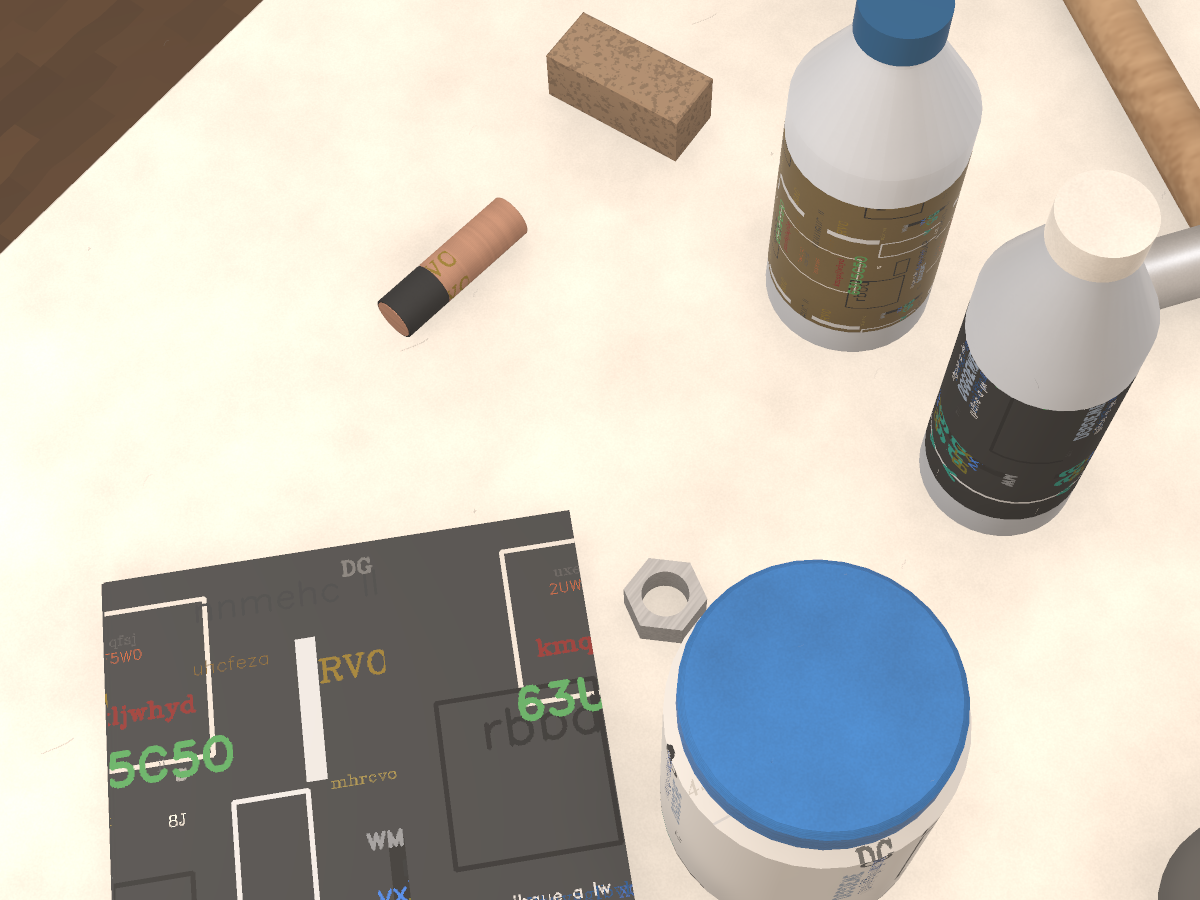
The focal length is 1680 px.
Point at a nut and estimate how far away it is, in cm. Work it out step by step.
Location: (664, 577)
Edge pixels: (660, 640), (669, 560)
Span in pixels = √((669 - 660)² + (640 - 560)²) = 81 px
Physical span ≈ 2.9 cm
Depth = focal length × physical span / span in pixels = 1680 × 2.9 / 81 = 60.1 cm
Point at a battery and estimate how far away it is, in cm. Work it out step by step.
Location: (452, 267)
Edge pixels: (389, 323), (516, 209)
Span in pixels = √((516 - 389)² + (323 - 209)²) = 171 px
Physical span ≈ 6.8 cm
Depth = focal length × physical span / span in pixels = 1680 × 6.8 / 171 = 66.8 cm
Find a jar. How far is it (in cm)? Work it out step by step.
Location: (811, 734)
Edge pixels: (662, 729), (970, 729)
Span in pixels = 970 - 662 = 308 px
Physical span ≈ 8.7 cm
Depth = focal length × physical span / span in pixels = 1680 × 8.7 / 308 = 47.5 cm
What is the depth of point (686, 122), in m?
0.675
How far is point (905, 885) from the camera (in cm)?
55.9
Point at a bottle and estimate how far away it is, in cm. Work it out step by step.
Location: (870, 175)
Edge pixels: (780, 161), (962, 184)
Span in pixels = √((962 - 780)² + (184 - 161)²) = 183 px
Physical span ≈ 6.2 cm
Depth = focal length × physical span / span in pixels = 1680 × 6.2 / 183 = 56.9 cm
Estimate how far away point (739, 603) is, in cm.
48.5
